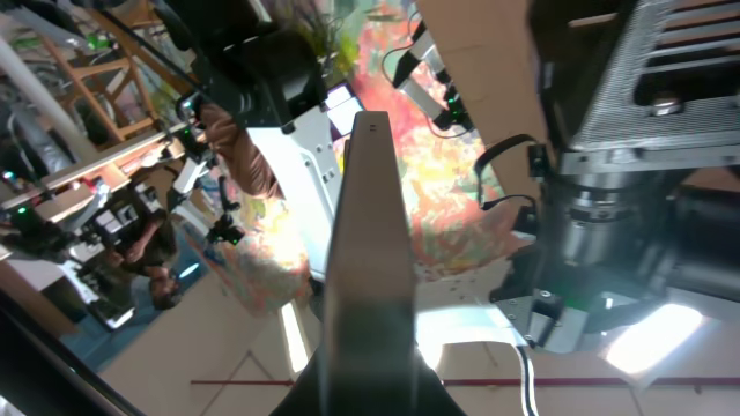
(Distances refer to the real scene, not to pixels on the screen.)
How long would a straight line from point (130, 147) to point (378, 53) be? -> The straight-line distance between point (130, 147) and point (378, 53) is 1.59 m.
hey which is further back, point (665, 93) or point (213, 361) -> Of point (665, 93) and point (213, 361), the more remote from the camera is point (213, 361).
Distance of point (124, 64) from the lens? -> The z-distance from the camera to point (124, 64) is 1.99 m.
